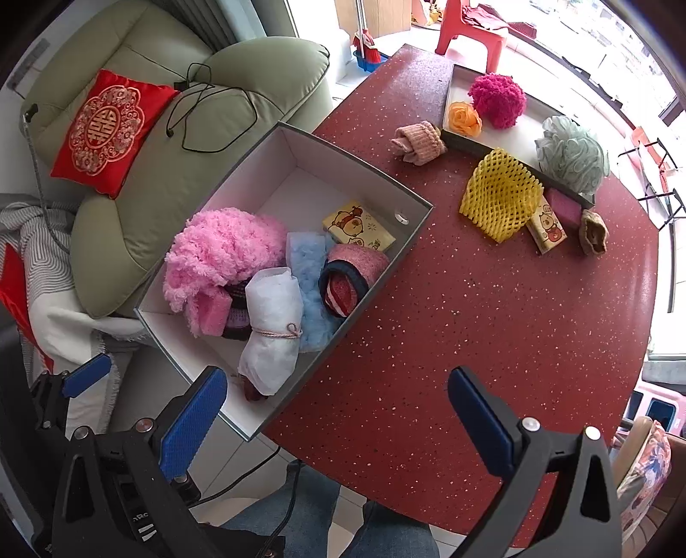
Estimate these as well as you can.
the white tied roll at column 272, row 326 depth (from camera): 245 mm
the blue cloth at column 307, row 275 distance from viewpoint: 283 mm
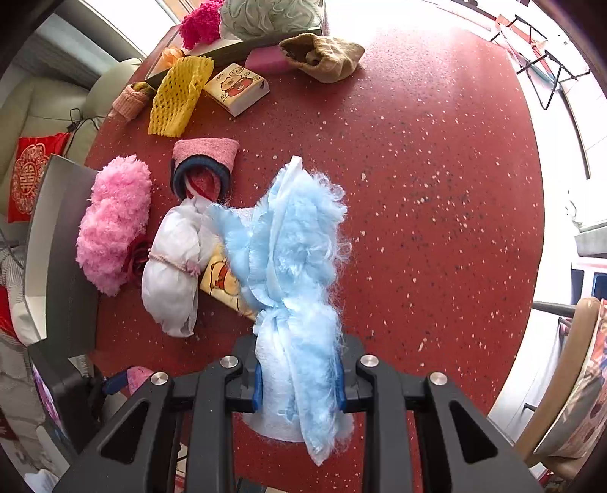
the tan sock at column 326, row 61 depth (from camera): 163 mm
the spot at column 411, row 107 distance from viewpoint: 186 mm
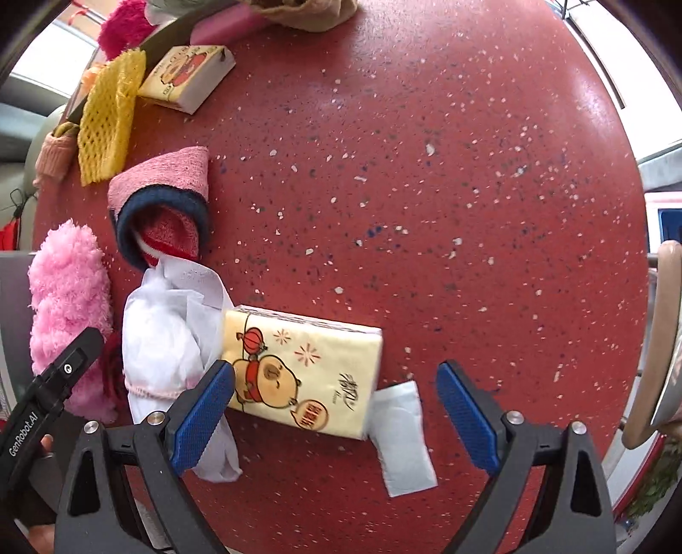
the spot at column 234, row 114 depth (from camera): 132 mm
the red speckled table at column 426, row 191 distance from viewpoint: 121 mm
